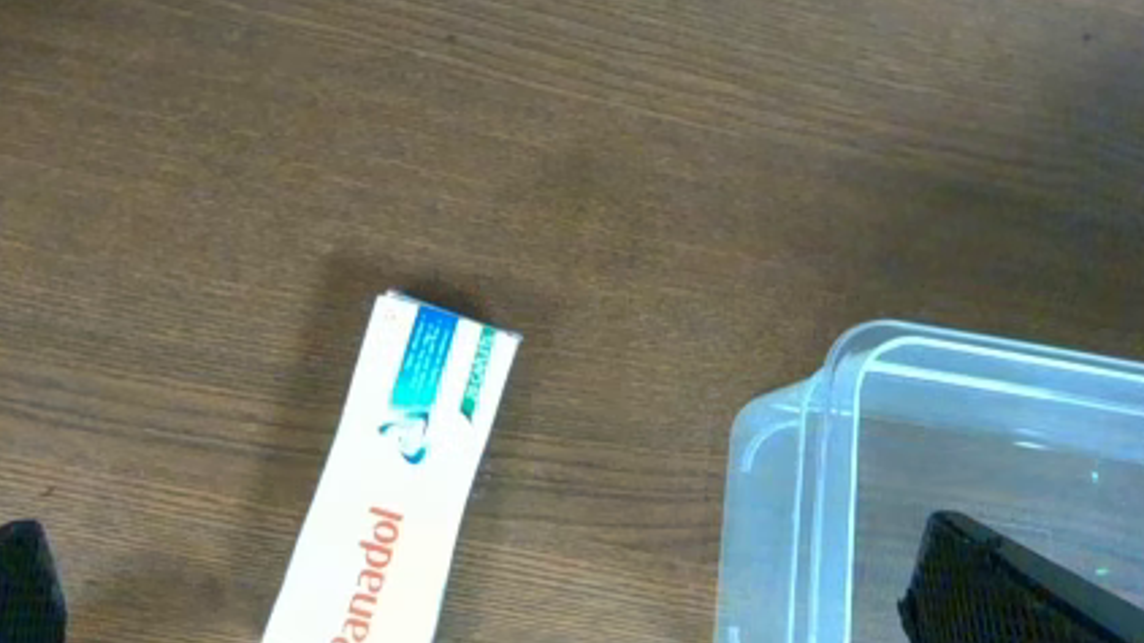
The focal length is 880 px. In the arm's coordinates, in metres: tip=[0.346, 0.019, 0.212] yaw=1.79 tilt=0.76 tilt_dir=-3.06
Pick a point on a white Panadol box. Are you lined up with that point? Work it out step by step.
White Panadol box: at (391, 497)
Going straight down, the gripper lands at: (410, 536)
Gap right in the image: about -0.007 m
Gap up in the image: about 0.012 m
Image right, in the arm's axes = (cos(yaw), sin(yaw)) = (cos(1.79), sin(1.79)) = (-0.217, 0.976)
Image up, in the arm's axes = (-sin(yaw), cos(yaw)) = (-0.976, -0.217)
Move = gap right * image right + gap up * image up = -0.007 * (-0.217, 0.976) + 0.012 * (-0.976, -0.217) = (-0.010, -0.009) m
Target = tip + move = (0.346, 0.019) + (-0.010, -0.009) = (0.336, 0.010) m
Distance to move = sqrt((-0.010)^2 + (-0.009)^2) = 0.013 m
Lined up (within 0.02 m)? 0.013 < 0.02, so yes
